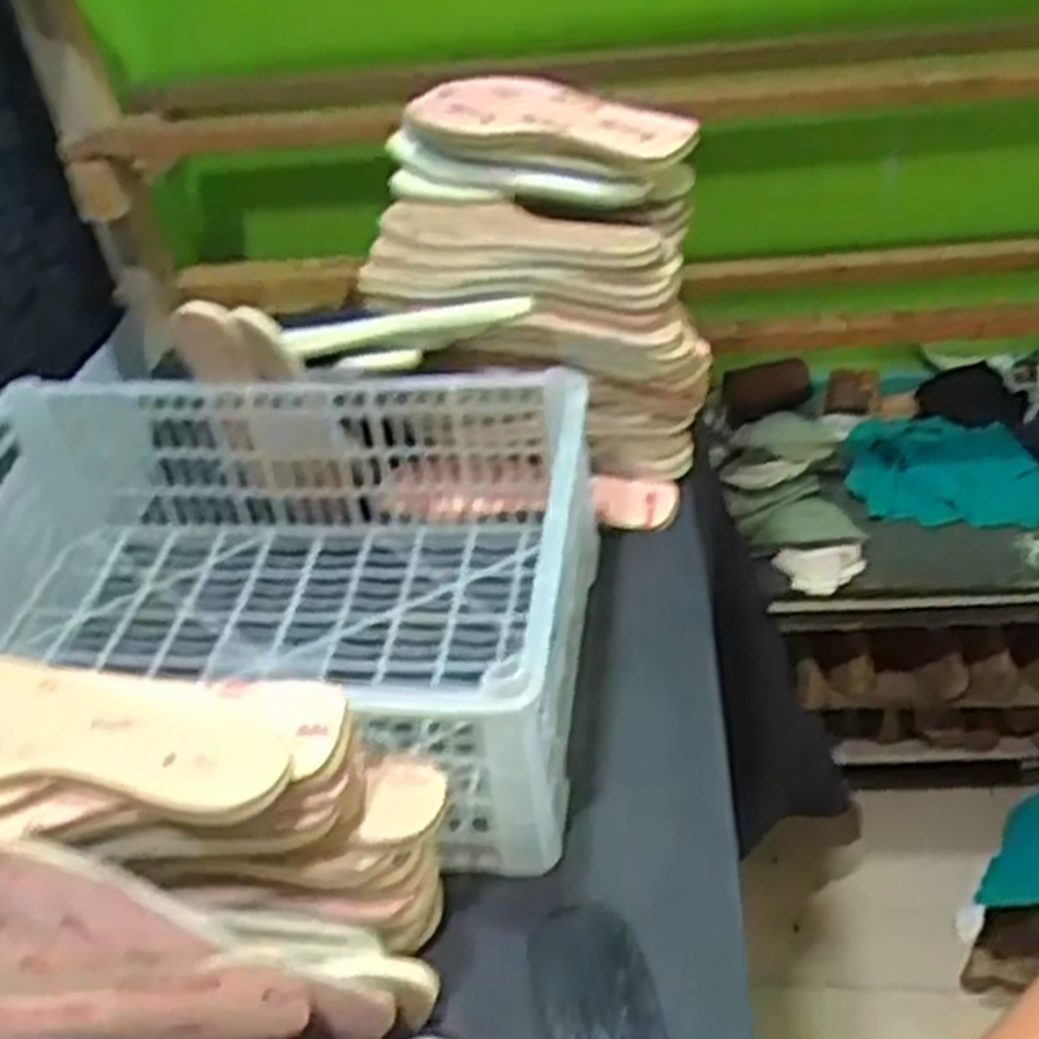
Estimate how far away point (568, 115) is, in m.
0.90
